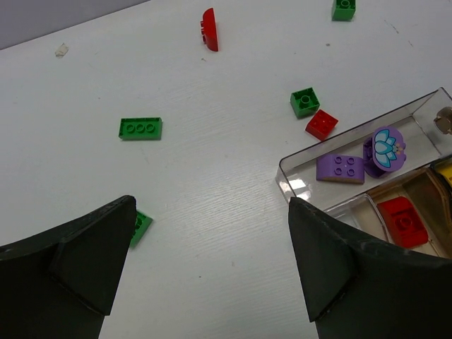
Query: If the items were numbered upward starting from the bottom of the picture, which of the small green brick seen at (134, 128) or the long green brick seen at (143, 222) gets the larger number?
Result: the small green brick
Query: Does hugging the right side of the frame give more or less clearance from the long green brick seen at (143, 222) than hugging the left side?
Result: more
